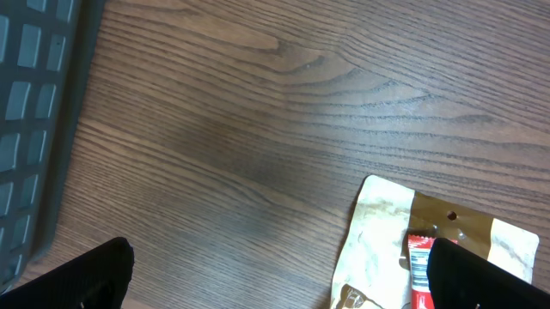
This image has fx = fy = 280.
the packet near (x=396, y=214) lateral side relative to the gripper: right
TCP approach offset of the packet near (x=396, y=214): 0.124 m
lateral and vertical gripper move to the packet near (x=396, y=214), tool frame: right: 0.104 m and down: 0.080 m
